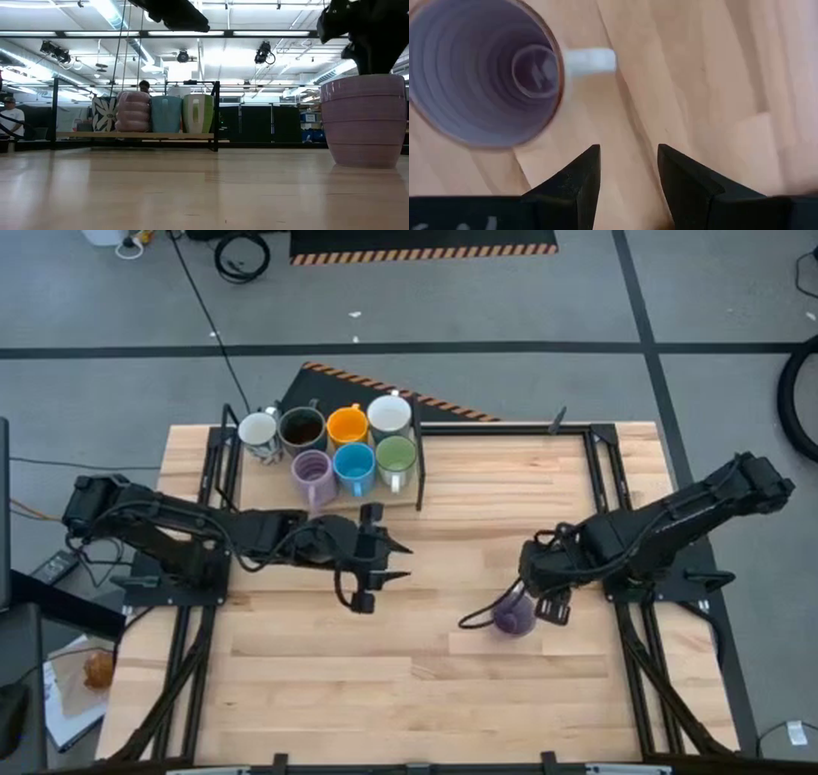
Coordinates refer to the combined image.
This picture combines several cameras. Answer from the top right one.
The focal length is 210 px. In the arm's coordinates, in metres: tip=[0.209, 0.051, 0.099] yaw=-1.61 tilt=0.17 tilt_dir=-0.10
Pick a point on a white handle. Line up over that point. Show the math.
White handle: at (591, 61)
Where the gripper would land: (620, 114)
Gap right in the image ≈ -0.029 m
Gap up in the image ≈ 0.053 m
Image right, in the arm's axes = (cos(yaw), sin(yaw)) = (cos(-1.61), sin(-1.61)) = (-0.039, -0.999)
Image up, in the arm's axes = (-sin(yaw), cos(yaw)) = (0.999, -0.039)
Move = gap right × image right + gap up × image up = -0.029 × (-0.039, -0.999) + 0.053 × (0.999, -0.039) = (0.054, 0.027) m
Goal = tip + move = (0.209, 0.051) + (0.054, 0.027) = (0.263, 0.078) m
Length of the move = √(0.054² + 0.027²) = 0.060 m
Already lined up (within 0.02 m)? 0.060 ≥ 0.02, so no
